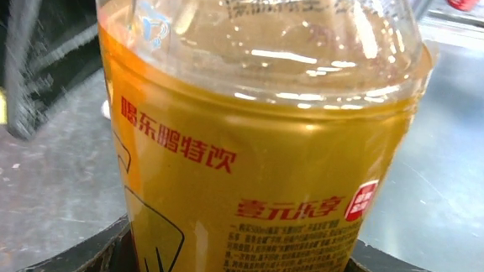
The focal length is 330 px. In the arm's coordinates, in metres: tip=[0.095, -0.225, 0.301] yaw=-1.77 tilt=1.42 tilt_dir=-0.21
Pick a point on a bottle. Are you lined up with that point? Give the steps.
Bottle: at (267, 86)
Going straight down, the gripper lands at: (225, 211)
Gap right in the picture ≈ 0.001 m
Gap up in the picture ≈ -0.024 m, ignoring height (the point only appears above the landing spot because of the viewpoint)
Picture right, in the arm's axes = (cos(yaw), sin(yaw)) = (cos(-1.77), sin(-1.77)) = (-0.198, -0.980)
Picture up, in the arm's axes = (-sin(yaw), cos(yaw)) = (0.980, -0.198)
Move = gap right × picture right + gap up × picture up = 0.001 × (-0.198, -0.980) + (-0.024) × (0.980, -0.198) = (-0.024, 0.004) m
Goal = tip + move = (0.095, -0.225) + (-0.024, 0.004) = (0.071, -0.221) m
Distance to move = √((-0.024)² + 0.004²) = 0.024 m
Lined up (within 0.02 m)? 0.024 ≥ 0.02, so no
